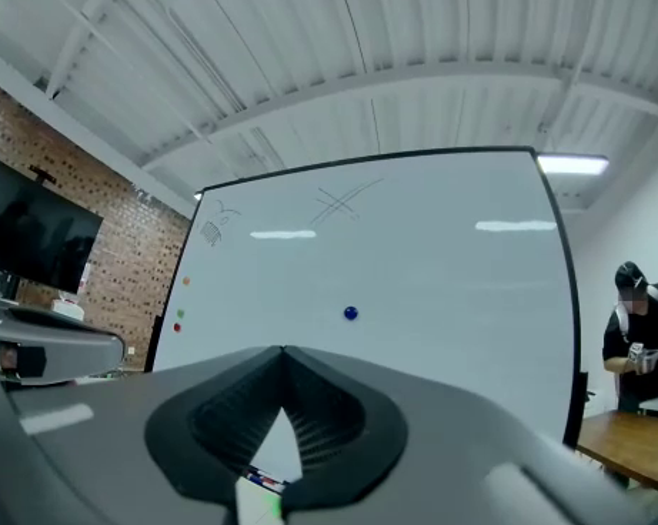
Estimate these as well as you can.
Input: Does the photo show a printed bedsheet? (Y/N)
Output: N
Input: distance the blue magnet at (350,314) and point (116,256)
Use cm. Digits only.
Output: 248
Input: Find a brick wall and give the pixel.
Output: (99,258)
